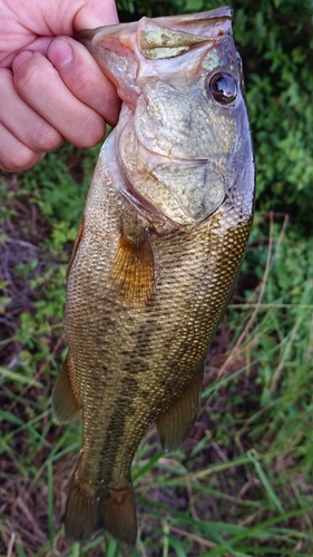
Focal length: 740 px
How far off is the surface at (117, 185) from the largemouth bass at (152, 252)? [centimetres] Roughly is fine. Return JSON.
=> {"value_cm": 4}
Give me the depth of the largemouth bass at (152, 252). [centimetres] Roughly is fine. Return JSON.
=> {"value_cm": 42}
At what distance from the camera does the surface at (157, 121) appear? [centimetres] Roughly is fine. Return JSON.
=> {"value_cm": 41}
